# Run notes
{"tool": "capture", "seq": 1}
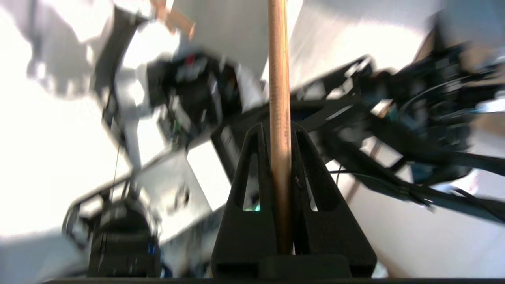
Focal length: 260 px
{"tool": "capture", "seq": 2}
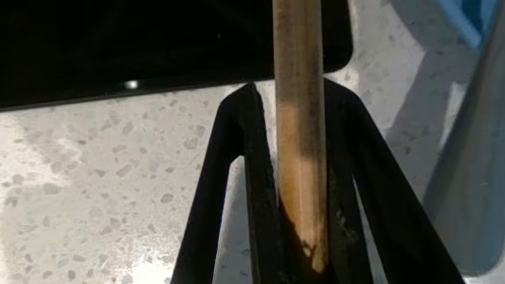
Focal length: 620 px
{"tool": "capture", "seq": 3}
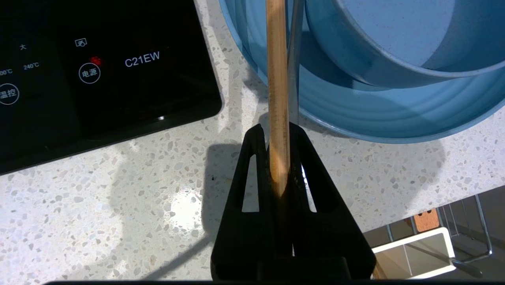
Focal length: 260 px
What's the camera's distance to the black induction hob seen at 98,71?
15.2 centimetres
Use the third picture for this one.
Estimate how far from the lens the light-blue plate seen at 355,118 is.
15.3 centimetres
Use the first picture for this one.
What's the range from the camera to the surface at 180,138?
88.1 centimetres
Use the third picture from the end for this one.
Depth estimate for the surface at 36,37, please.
73.5 centimetres
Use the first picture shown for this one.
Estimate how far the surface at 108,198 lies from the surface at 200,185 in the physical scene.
16.3 centimetres
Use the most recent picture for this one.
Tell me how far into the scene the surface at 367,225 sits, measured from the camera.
16.5 centimetres
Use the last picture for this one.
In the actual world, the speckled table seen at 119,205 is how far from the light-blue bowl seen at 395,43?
20.5 centimetres
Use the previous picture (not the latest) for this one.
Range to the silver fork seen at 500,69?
17.5 centimetres
